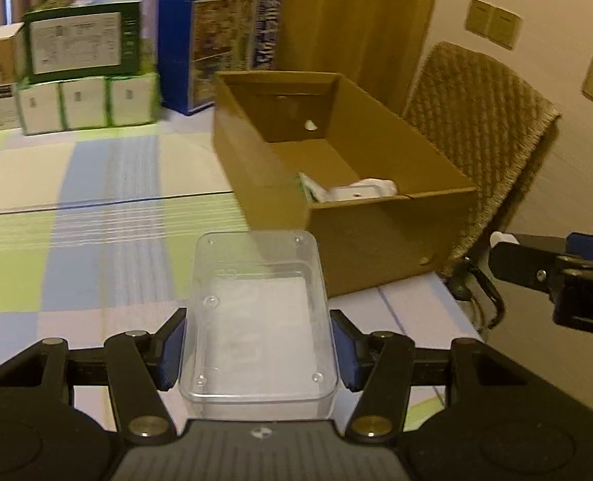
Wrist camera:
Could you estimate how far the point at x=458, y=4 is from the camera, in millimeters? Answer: 824 mm.
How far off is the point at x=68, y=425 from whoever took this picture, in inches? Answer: 2.1 in.
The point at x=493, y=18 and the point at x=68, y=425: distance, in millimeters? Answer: 1048 mm.
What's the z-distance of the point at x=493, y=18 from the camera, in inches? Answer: 29.1 in.
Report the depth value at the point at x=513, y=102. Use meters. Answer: 0.710 m.
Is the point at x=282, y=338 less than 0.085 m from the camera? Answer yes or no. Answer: No.
